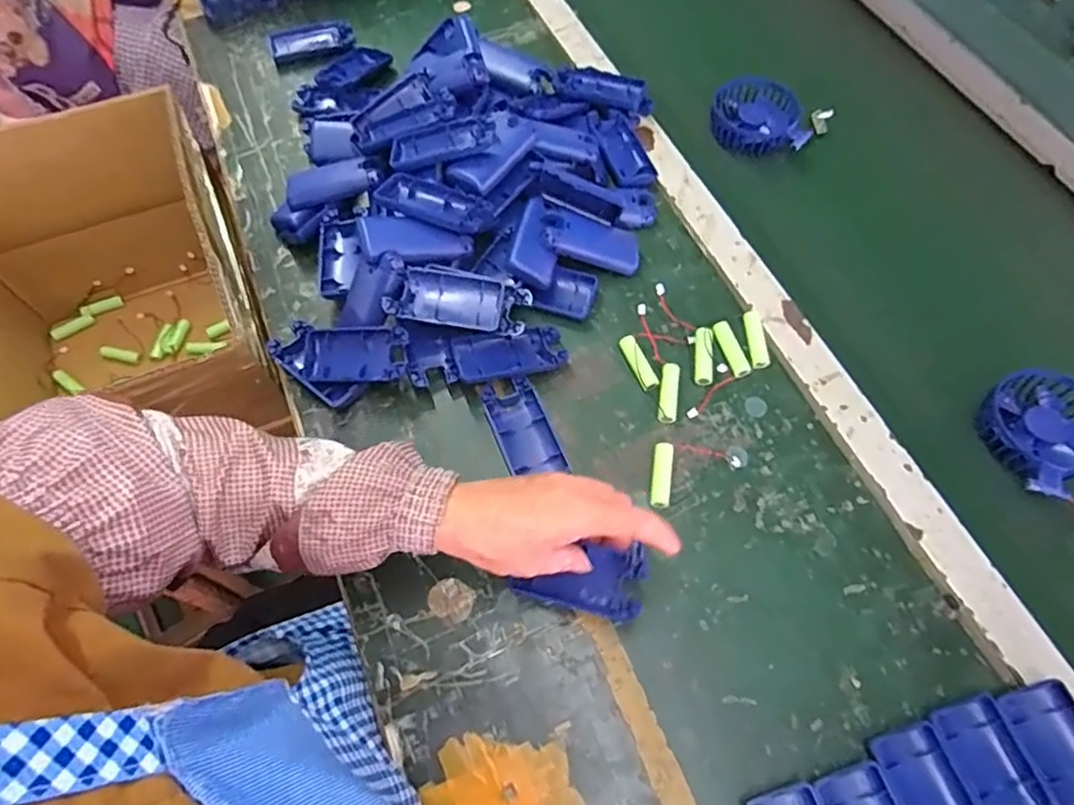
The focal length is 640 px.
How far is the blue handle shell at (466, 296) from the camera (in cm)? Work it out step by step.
Edge pixels: (382, 302), (523, 326)
Actual size ≈ 11.9 cm
Size in pixels = √((523 - 382)² + (326 - 302)²) = 143 px
Depth = focal length × actual size / size in pixels = 640 × 11.9 / 143 = 53.3 cm
